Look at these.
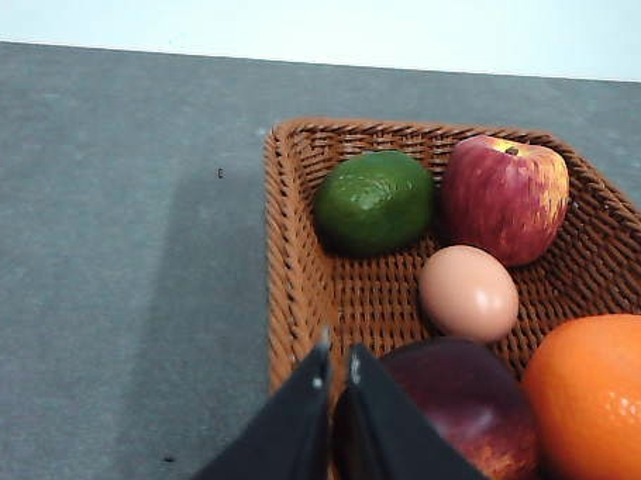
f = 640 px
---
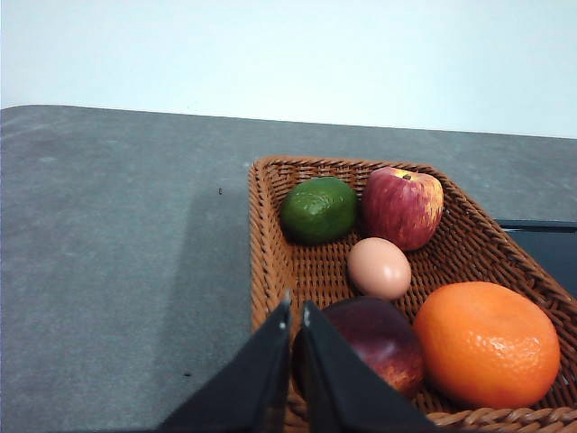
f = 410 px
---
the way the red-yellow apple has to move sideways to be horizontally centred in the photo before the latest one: left.
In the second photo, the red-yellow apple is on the right.
